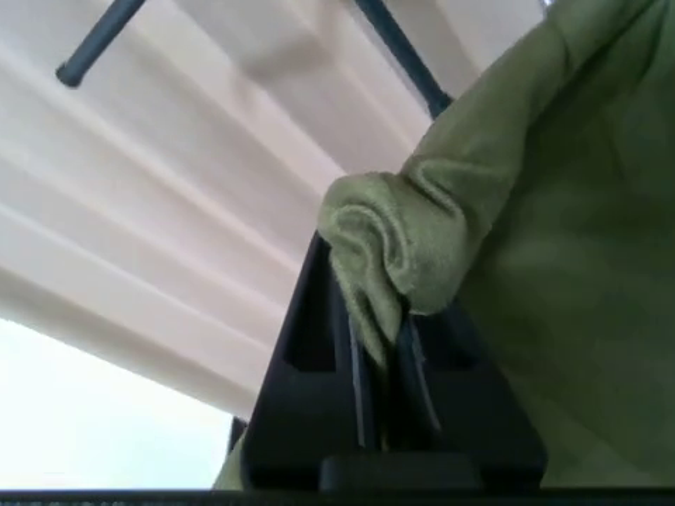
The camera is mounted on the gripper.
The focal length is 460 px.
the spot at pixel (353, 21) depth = 62.3 cm
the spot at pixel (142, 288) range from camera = 111.2 cm
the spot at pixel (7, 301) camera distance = 110.7 cm
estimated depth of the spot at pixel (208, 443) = 147.2 cm
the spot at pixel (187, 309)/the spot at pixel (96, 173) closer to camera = The spot at pixel (96, 173)
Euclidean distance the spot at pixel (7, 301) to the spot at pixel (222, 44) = 89.5 cm
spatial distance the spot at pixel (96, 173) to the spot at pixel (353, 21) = 54.6 cm
